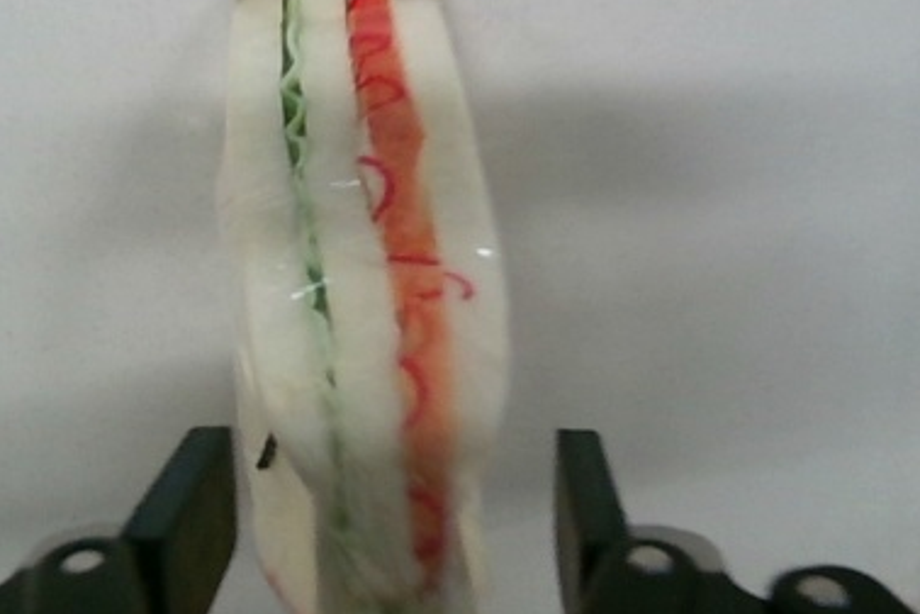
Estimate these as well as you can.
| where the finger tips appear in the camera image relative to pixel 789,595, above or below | above |
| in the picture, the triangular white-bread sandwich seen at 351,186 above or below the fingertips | above |
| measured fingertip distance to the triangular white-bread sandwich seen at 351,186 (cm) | 5.0 |
